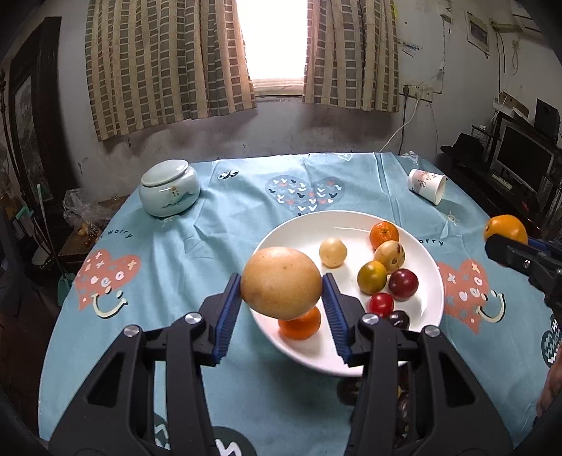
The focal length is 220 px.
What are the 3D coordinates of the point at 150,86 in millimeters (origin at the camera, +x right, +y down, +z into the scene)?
(-619, -647, 735)

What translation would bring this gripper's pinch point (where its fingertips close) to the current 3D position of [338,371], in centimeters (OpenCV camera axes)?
(5.2, 9.9, 2.3)

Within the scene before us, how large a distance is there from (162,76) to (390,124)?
1120mm

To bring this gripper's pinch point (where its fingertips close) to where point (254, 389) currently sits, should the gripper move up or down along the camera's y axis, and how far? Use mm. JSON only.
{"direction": "down", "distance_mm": 136}

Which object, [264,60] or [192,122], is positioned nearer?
[264,60]

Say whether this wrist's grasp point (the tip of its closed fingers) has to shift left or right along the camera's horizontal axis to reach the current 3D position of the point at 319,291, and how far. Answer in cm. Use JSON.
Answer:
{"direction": "right", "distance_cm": 2.1}

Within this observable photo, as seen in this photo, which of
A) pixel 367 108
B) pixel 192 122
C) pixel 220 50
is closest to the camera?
pixel 220 50

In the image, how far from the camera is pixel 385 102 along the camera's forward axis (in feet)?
2.557

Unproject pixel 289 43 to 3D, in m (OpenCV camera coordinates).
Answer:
(0.042, -0.805, 0.724)

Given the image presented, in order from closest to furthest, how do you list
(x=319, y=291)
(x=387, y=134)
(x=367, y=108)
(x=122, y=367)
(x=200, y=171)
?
(x=122, y=367), (x=319, y=291), (x=200, y=171), (x=367, y=108), (x=387, y=134)

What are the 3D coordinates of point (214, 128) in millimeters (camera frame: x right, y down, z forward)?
(-319, -457, 944)

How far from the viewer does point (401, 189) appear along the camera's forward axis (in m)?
0.452

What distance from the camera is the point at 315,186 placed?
0.461m

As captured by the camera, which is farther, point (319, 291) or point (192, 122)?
point (192, 122)

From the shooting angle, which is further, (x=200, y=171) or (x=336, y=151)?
(x=336, y=151)

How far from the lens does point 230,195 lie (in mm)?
446

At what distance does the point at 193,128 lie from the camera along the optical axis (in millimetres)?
929

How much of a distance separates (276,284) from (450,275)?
313mm

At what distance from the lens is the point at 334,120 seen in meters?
0.959

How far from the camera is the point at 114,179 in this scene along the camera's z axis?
1.000 m

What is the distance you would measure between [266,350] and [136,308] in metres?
0.188

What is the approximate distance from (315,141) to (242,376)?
3.417 ft

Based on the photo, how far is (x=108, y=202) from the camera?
1.022 meters

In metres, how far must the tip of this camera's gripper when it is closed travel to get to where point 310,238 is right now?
0.204

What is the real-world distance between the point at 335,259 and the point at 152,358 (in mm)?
249

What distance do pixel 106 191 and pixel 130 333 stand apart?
4.730ft

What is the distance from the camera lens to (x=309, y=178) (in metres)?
0.477
